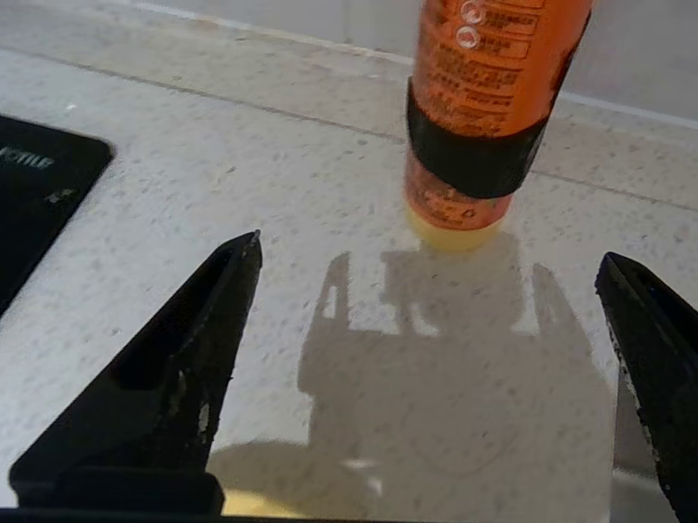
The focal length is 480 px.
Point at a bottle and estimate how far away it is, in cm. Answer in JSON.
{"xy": [497, 43], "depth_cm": 14.2}
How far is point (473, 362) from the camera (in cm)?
21.4
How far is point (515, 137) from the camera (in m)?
0.173
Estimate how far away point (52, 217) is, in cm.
24.9
